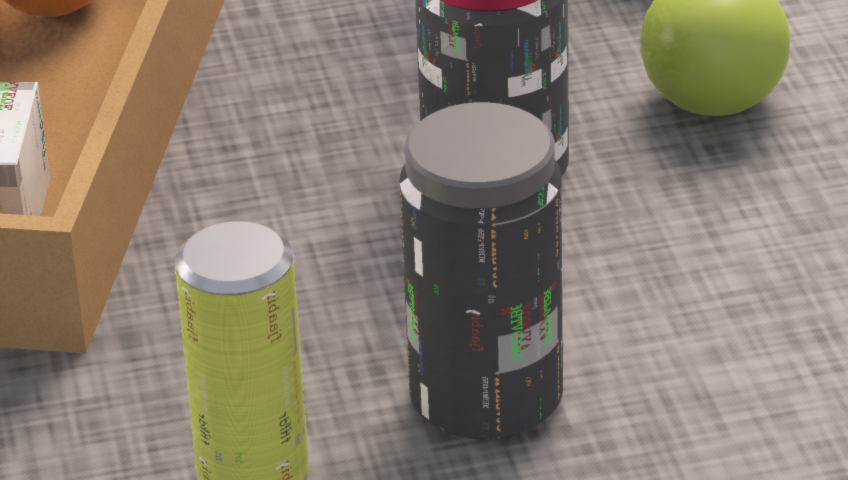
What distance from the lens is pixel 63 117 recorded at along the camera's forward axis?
1672 millimetres

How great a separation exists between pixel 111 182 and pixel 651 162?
0.972 feet

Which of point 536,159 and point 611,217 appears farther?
point 611,217

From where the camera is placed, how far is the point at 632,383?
1470 millimetres

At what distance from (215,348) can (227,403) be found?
31 mm

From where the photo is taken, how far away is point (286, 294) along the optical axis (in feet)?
4.401

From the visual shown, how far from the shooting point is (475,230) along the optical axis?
1359 millimetres

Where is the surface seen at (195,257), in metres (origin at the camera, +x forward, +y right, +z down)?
(1.340, -0.102, 0.008)

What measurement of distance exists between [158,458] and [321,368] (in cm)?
10.1

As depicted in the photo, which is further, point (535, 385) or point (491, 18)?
point (491, 18)

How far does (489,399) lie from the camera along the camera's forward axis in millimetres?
1417

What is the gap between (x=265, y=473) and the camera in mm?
1387

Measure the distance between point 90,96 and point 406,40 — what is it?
0.185 metres

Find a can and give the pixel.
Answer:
(242,353)

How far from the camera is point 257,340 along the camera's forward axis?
4.402ft

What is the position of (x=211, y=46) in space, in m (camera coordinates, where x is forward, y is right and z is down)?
(1.732, -0.123, -0.112)

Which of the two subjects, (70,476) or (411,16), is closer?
(70,476)

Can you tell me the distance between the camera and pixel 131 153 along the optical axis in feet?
5.155
